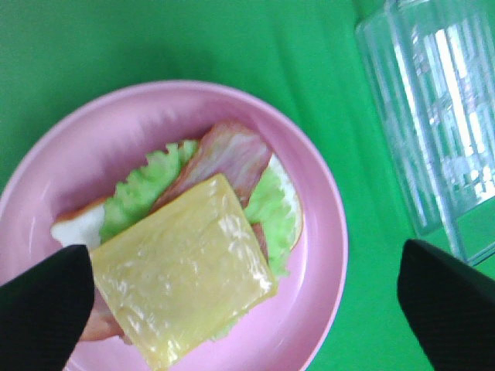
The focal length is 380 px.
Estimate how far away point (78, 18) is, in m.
0.223
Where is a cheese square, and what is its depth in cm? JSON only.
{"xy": [186, 270], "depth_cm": 22.3}
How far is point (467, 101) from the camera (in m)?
0.316
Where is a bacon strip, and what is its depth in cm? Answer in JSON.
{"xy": [233, 151], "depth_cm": 22.4}
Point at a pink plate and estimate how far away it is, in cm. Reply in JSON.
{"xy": [90, 151], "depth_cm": 22.0}
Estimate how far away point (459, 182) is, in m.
0.320
